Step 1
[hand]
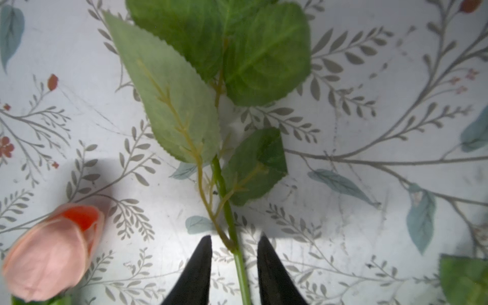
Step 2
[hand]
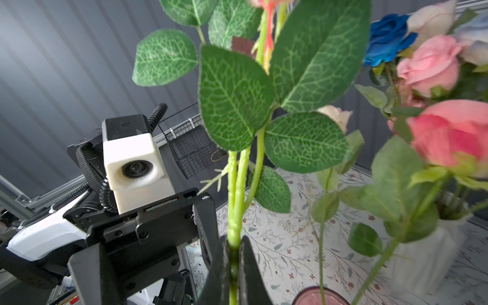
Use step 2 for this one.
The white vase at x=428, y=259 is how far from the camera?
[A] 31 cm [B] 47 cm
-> [A] 31 cm
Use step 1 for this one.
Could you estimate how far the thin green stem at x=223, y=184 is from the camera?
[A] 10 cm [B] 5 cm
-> [A] 10 cm
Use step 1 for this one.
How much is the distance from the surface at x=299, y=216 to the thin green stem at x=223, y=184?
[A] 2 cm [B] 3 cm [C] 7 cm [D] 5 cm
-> [D] 5 cm
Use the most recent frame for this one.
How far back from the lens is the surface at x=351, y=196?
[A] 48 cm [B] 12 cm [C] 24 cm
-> [C] 24 cm
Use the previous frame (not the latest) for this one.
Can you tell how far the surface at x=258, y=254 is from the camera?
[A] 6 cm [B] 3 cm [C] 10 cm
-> [C] 10 cm
